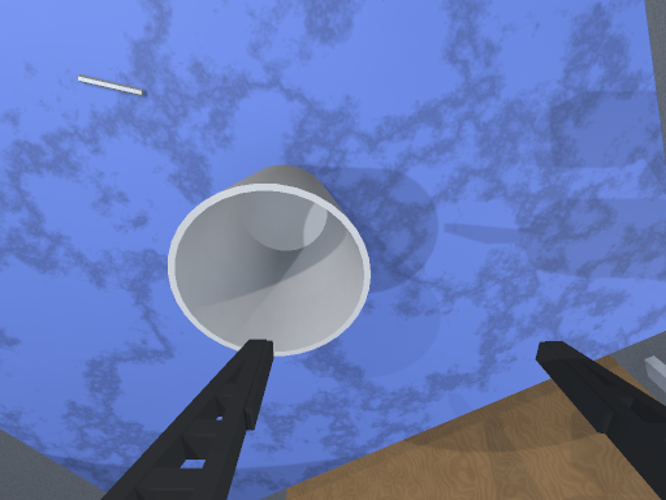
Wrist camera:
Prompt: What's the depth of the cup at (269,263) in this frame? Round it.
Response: Roughly 23 centimeters from the viewpoint.

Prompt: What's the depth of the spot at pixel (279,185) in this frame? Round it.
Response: Roughly 14 centimeters from the viewpoint.

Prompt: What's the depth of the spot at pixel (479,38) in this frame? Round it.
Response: Roughly 20 centimeters from the viewpoint.

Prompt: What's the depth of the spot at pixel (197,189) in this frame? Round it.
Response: Roughly 23 centimeters from the viewpoint.

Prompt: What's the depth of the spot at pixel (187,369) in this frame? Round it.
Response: Roughly 30 centimeters from the viewpoint.

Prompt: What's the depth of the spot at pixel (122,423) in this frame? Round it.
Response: Roughly 33 centimeters from the viewpoint.

